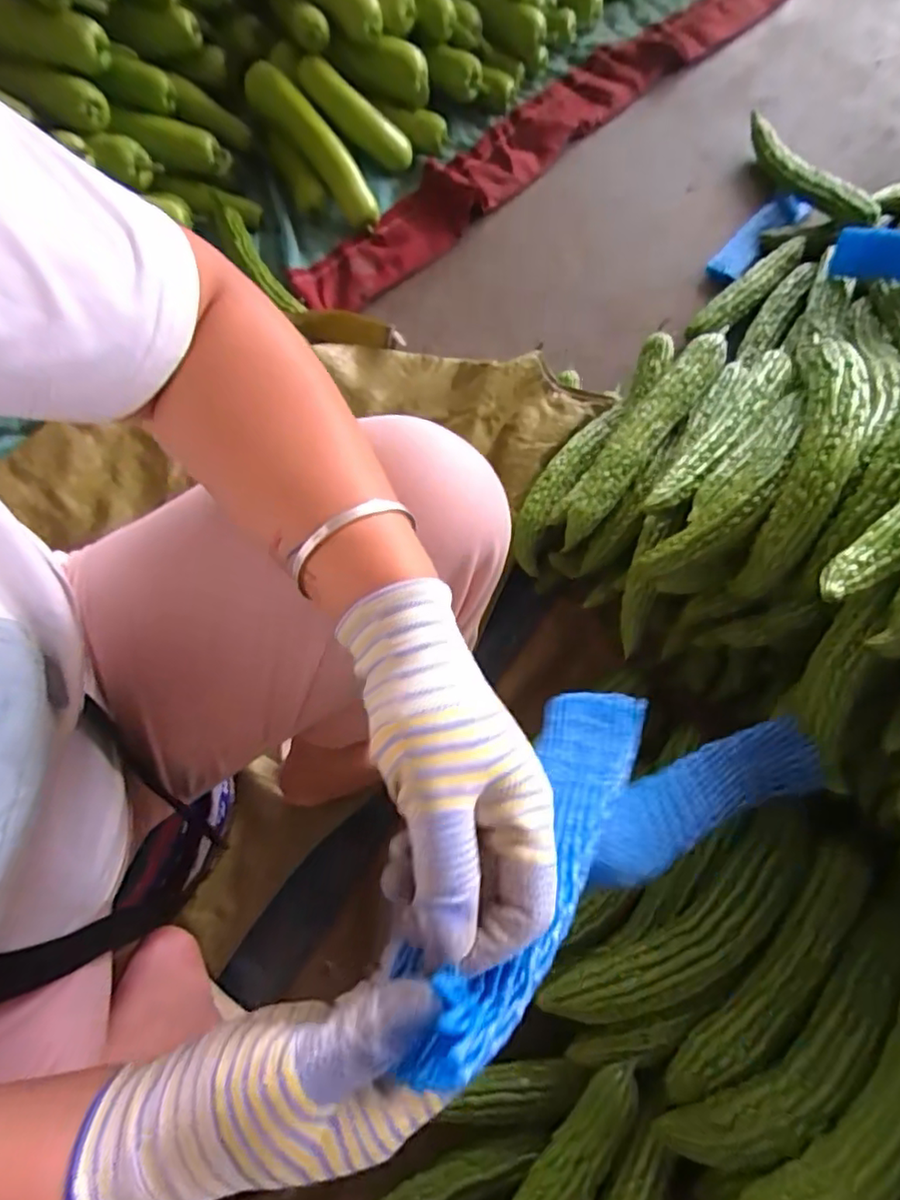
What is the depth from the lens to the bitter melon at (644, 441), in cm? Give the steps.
Edge pixels: (724, 336), (563, 544)
Physical span across the view ~ 29.9 cm
Apparent span = sqrt((724 - 563)**2 + (544 - 336)**2) = 263 px
Focal length ~ 610 px
Distance = focal length * physical span / apparent span = 610 * 29.9 / 263 = 69.3 cm
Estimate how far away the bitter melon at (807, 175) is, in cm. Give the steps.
Edge pixels: (749, 123), (879, 218)
Physical span across the view ~ 25.7 cm
Apparent span = sqrt((879 - 749)**2 + (218 - 123)**2) = 161 px
Distance = focal length * physical span / apparent span = 610 * 25.7 / 161 = 97.4 cm
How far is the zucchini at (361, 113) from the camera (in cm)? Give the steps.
Edge pixels: (298, 64), (409, 168)
Physical span across the view ~ 24.4 cm
Apparent span = sqrt((409 - 298)**2 + (168 - 64)**2) = 152 px
Distance = focal length * physical span / apparent span = 610 * 24.4 / 152 = 97.9 cm
